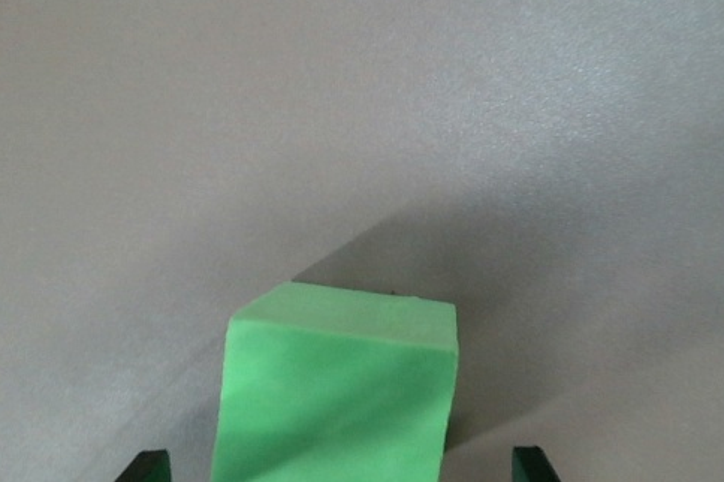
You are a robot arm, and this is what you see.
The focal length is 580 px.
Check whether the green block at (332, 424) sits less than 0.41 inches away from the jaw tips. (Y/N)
N
